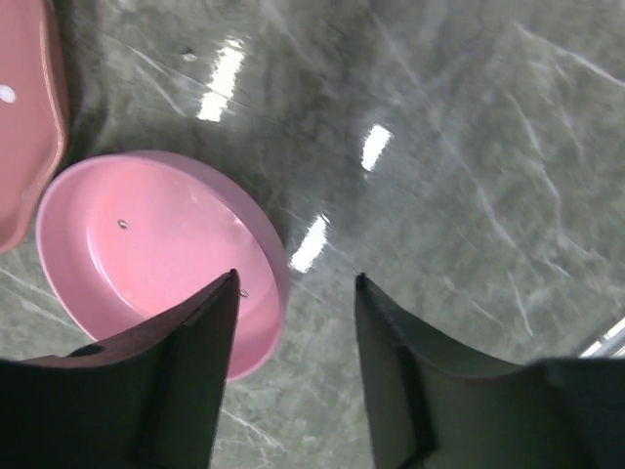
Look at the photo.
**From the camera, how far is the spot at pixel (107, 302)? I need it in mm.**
191 millimeters

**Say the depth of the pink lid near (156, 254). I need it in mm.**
180 millimeters

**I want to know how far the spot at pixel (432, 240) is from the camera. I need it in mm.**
188 millimeters

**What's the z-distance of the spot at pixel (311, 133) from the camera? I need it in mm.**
162 millimeters

